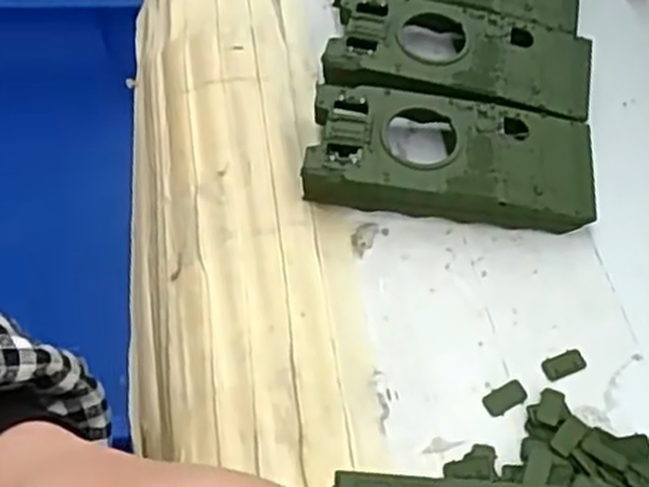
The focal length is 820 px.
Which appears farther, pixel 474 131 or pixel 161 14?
pixel 161 14

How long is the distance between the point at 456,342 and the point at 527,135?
8.4cm

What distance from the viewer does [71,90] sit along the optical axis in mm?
697

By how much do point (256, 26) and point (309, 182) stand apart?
0.095m

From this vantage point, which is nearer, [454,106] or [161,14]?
[454,106]

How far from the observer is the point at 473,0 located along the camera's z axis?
33.6cm

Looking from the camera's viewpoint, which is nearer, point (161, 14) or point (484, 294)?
point (484, 294)

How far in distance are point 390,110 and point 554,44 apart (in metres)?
0.080

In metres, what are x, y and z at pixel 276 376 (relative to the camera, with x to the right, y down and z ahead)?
(-0.015, 0.041, 0.259)

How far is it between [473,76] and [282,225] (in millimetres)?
96

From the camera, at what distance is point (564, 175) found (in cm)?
29.0

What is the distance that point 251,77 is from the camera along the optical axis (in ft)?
1.075

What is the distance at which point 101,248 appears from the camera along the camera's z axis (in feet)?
2.335

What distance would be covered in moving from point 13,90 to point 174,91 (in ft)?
1.429

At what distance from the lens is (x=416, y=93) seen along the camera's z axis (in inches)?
12.06

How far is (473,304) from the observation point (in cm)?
28.1

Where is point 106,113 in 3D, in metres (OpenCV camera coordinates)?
(-0.183, -0.109, 0.694)

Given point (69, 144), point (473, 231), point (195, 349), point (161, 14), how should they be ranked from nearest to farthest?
1. point (195, 349)
2. point (473, 231)
3. point (161, 14)
4. point (69, 144)

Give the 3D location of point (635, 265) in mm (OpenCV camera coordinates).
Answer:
(111, 8, 287)

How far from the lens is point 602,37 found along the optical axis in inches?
13.25

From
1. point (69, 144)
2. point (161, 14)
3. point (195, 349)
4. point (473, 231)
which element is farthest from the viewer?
point (69, 144)

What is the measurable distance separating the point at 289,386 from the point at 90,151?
0.496m

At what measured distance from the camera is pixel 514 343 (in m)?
0.273
